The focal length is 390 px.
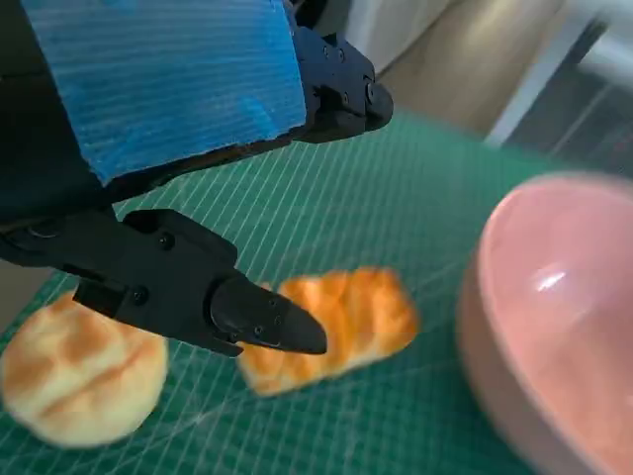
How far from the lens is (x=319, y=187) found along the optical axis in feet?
1.116

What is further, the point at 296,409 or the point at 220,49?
the point at 296,409

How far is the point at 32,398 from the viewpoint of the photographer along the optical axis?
167 millimetres

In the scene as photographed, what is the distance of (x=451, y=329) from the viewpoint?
0.280 m

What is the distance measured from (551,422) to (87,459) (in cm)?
21.9

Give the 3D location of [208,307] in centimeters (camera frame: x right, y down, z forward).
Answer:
(-2.5, 1.6, 9.0)

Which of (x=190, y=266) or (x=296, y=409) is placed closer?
(x=190, y=266)

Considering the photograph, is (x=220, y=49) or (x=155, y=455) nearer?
(x=220, y=49)

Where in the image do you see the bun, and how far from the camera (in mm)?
(82, 367), 175 mm

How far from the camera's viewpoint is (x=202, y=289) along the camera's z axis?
90 mm

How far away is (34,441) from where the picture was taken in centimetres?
19.9

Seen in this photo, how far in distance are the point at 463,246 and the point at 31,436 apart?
31.7cm

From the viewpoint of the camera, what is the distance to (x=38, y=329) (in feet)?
0.588

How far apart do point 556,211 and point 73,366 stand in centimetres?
28.4

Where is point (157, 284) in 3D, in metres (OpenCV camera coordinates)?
(-0.033, 0.009, 0.081)

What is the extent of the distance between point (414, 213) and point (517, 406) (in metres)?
0.202

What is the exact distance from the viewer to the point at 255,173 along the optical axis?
0.337 metres

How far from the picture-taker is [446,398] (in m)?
0.249

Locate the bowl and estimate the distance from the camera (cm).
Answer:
(554, 328), 27.8 cm
